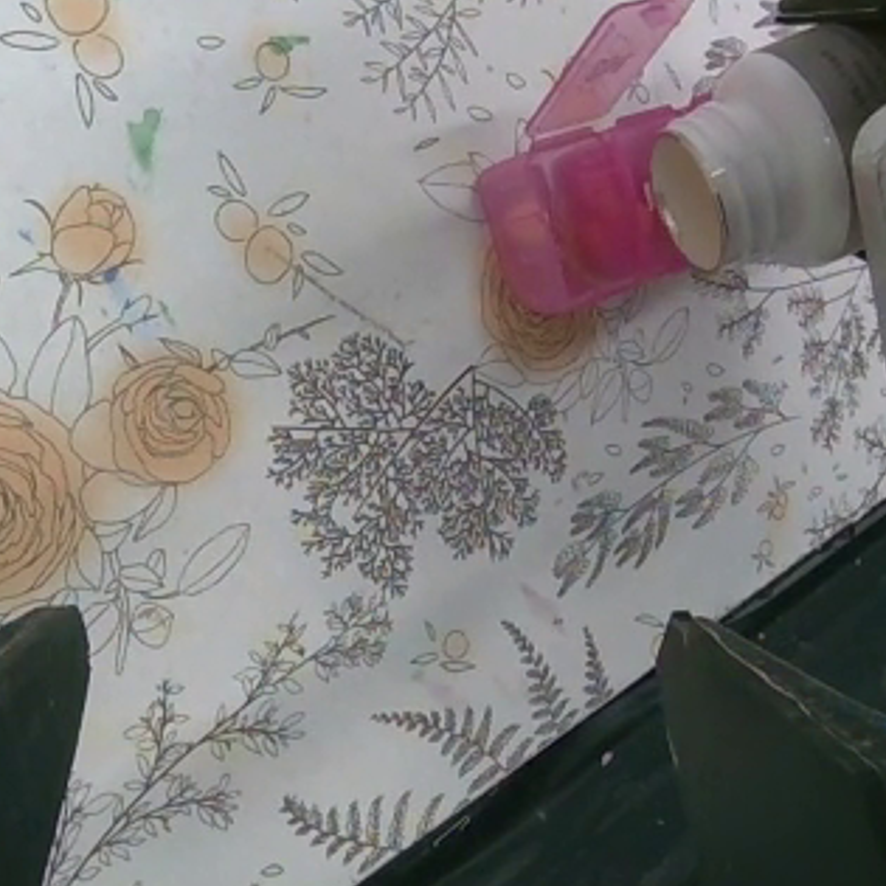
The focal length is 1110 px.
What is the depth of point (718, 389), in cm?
32.0
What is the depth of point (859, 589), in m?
0.363
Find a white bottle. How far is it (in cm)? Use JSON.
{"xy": [752, 172], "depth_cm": 23.1}
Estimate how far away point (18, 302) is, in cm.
20.8
